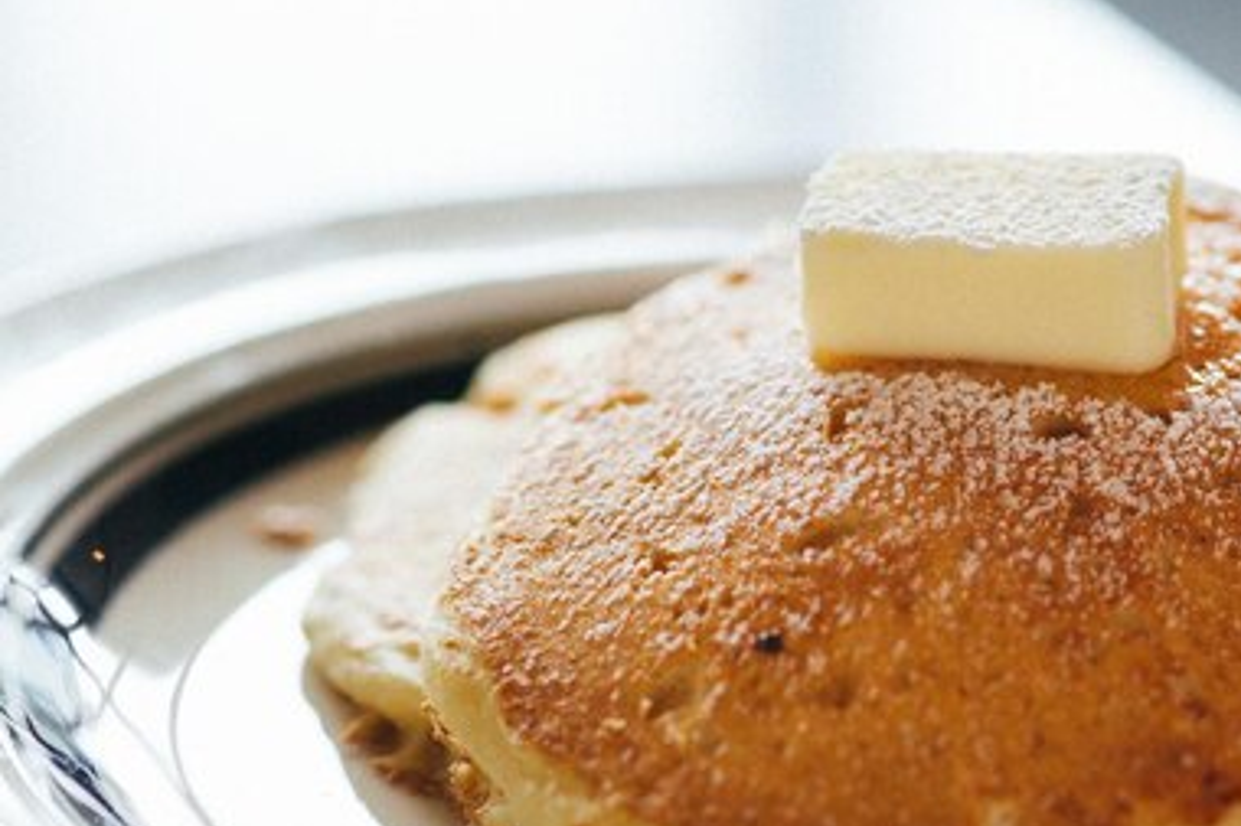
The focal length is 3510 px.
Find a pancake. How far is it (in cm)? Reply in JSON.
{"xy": [1014, 651], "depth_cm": 33.6}
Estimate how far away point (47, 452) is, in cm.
41.7
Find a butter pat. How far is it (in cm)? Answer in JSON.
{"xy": [997, 259], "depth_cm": 35.9}
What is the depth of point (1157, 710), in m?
0.333
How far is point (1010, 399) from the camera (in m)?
0.359
